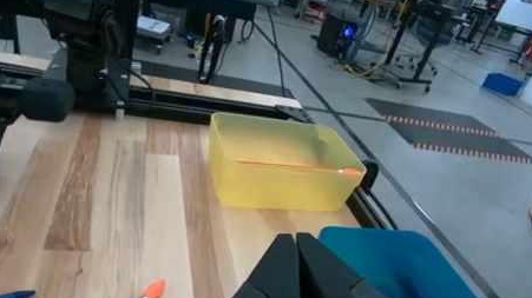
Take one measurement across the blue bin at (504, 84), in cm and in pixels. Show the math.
Actual size ≈ 47.0 cm
Edges: (486, 78), (518, 90)
Apparent size = sqrt((518 - 486)^2 + (90 - 78)^2) = 34 px
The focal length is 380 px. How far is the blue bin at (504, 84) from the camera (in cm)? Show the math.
Depth = focal length * actual size / apparent size = 380 * 47.0 / 34 = 525.3 cm
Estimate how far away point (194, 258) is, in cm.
37.4
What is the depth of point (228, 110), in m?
0.676
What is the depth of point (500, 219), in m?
2.418
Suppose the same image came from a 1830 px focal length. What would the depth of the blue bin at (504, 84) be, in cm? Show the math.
Depth = focal length * actual size / apparent size = 1830 * 47.0 / 34 = 2529.7 cm
